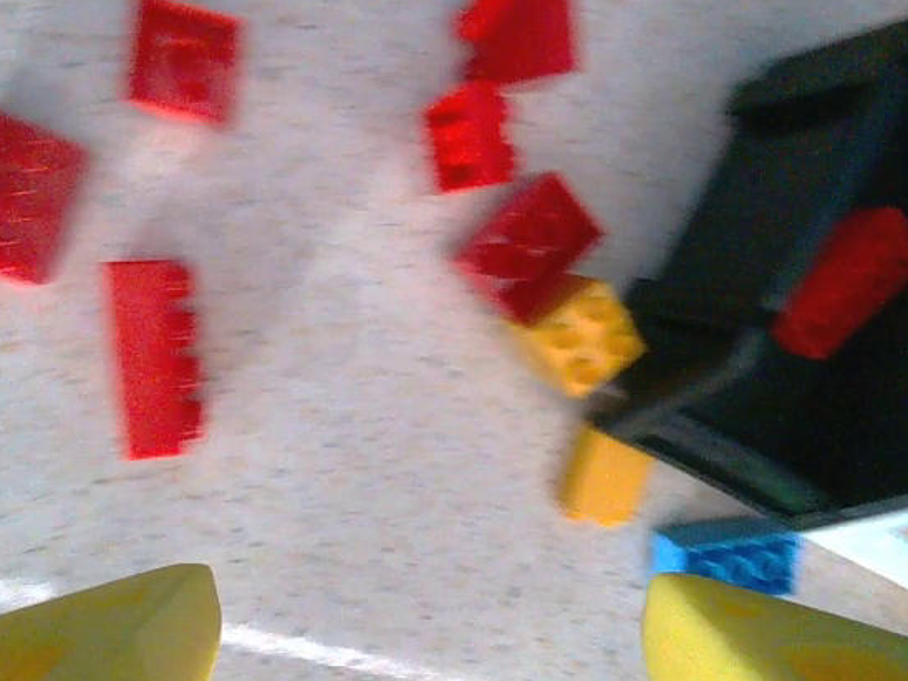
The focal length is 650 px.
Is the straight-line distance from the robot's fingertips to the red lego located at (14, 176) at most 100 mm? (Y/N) N
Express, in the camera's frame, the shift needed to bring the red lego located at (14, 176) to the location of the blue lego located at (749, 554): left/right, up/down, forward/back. 273 mm to the right; 143 mm down; 101 mm forward
